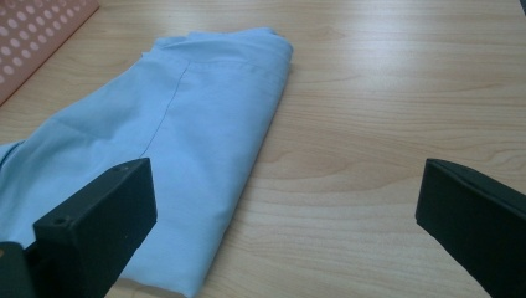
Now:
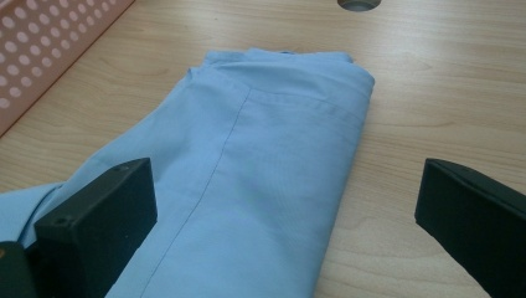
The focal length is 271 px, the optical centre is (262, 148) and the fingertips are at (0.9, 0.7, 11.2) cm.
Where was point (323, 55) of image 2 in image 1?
[250, 30]
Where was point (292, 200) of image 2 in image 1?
[223, 143]
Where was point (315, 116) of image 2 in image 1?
[239, 75]
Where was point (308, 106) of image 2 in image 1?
[232, 67]
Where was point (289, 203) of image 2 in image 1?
[221, 145]
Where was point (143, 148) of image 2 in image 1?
[96, 111]
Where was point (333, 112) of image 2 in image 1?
[253, 71]
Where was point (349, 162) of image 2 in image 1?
[268, 109]
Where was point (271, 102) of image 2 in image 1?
[205, 70]
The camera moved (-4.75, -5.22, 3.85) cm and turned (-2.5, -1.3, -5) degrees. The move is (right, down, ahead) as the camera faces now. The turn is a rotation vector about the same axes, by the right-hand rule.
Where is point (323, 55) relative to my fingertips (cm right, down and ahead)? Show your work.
In image 1: (250, 30)
Lens distortion: small
Corrected for the turn = (250, 30) rotated by (2.5, 1.3, 5) degrees = (267, 15)
Parallax in x = 267 - 323 = -56 px
Pixels from centre = 267 - 262 = 5 px
Depth = (focal length * move right - pixels from centre * move ahead) / parallax = (271 * (-4.75) - 5 * 3.85) / (-56) = (-1287.25 - 19.25) / (-56) = -1306.5 / (-56) = 23.3 cm
Right of the camera = (x - centre x) * depth / focal length = (323 - 262) * 23.3 / 271 = 5.2 cm
Down from the camera = (y - centre y) * depth / focal length = (55 - 148) * 23.3 / 271 = -8.0 cm
From the fingertips = (right, down, depth) - fingertips = (5.2, -8.0, 23.3) - (0.9, 0.7, 11.2) = (4.3, -8.7, 12.1) cm
Is that point where the fingertips would close? no
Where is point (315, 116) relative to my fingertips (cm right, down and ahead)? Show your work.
In image 1: (239, 75)
Lens distortion: small
Corrected for the turn = (239, 75) rotated by (2.5, 1.3, 5) degrees = (252, 61)
Parallax in x = 252 - 315 = -63 px
Pixels from centre = 252 - 262 = -10 px
Depth = (focal length * move right - pixels from centre * move ahead) / parallax = (271 * (-4.75) - (-10) * 3.85) / (-63) = (-1287.25 - (-38.5)) / (-63) = -1248.75 / (-63) = 19.8 cm
Right of the camera = (x - centre x) * depth / focal length = (315 - 262) * 19.8 / 271 = 3.9 cm
Down from the camera = (y - centre y) * depth / focal length = (116 - 148) * 19.8 / 271 = -2.3 cm
From the fingertips = (right, down, depth) - fingertips = (3.9, -2.3, 19.8) - (0.9, 0.7, 11.2) = (3.0, -3.0, 8.6) cm
Is that point where the fingertips would close? no
